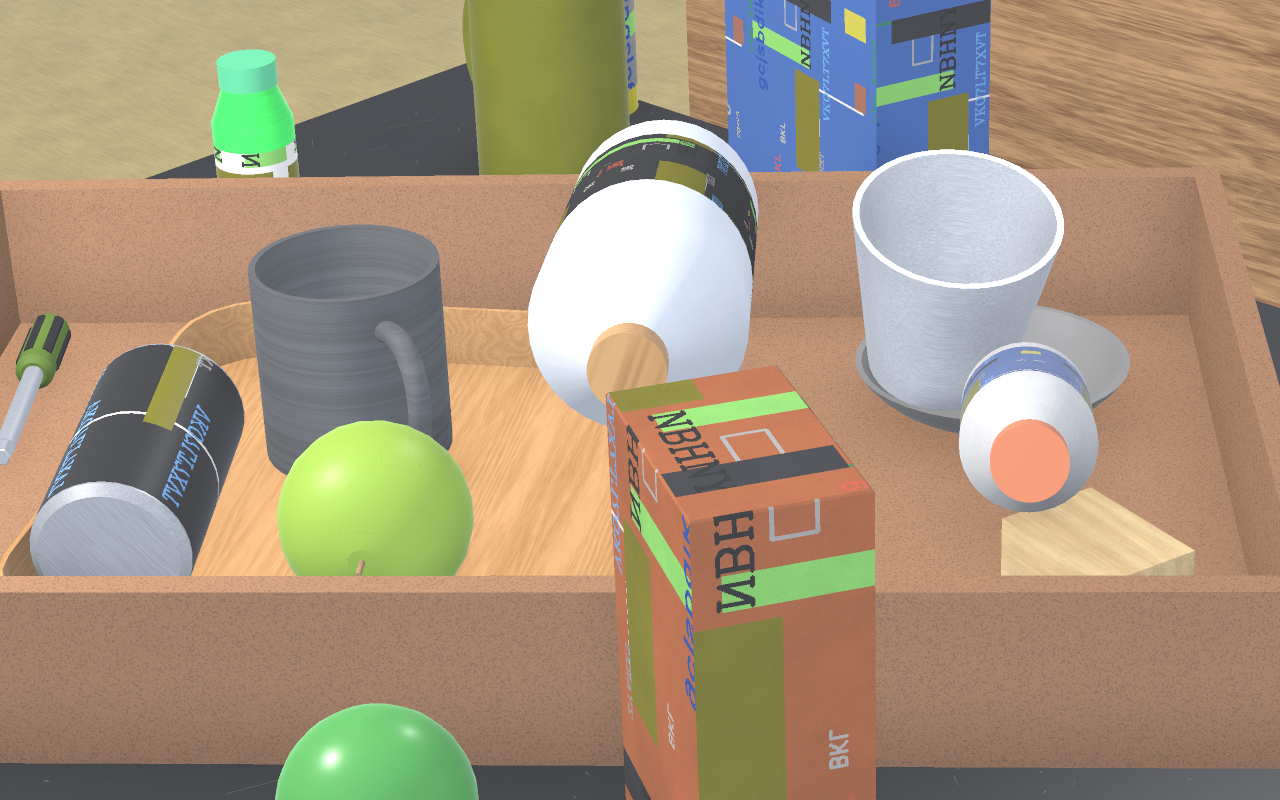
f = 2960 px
the cup @ <950, 242> depth estimate: 1.32 meters
distant one of the point at <1029, 20>, the can @ <141, 468>: the point at <1029, 20>
range to the point at <527, 365>: 1.40 meters
the bottle @ <647, 267> distance from viewpoint: 1.14 meters
the mug @ <348, 338> range from camera: 1.27 meters
